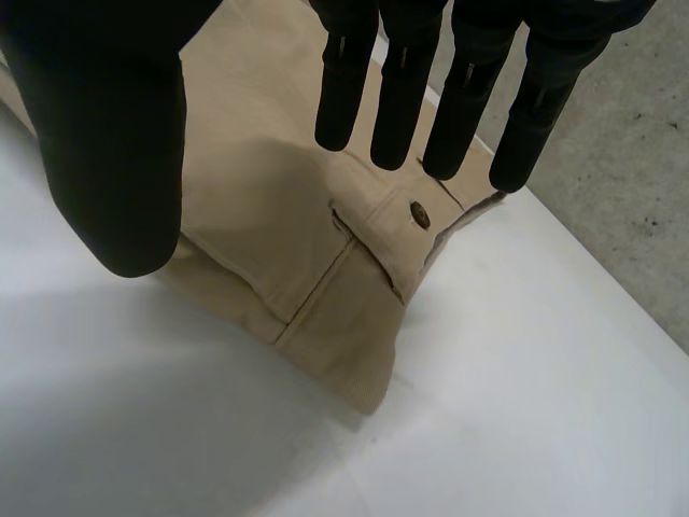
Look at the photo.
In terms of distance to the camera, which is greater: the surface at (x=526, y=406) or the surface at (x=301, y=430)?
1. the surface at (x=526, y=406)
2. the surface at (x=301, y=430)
1. the surface at (x=526, y=406)
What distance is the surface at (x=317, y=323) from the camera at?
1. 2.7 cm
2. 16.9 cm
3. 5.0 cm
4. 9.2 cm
2. 16.9 cm
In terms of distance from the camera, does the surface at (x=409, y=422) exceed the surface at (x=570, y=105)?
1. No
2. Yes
1. No
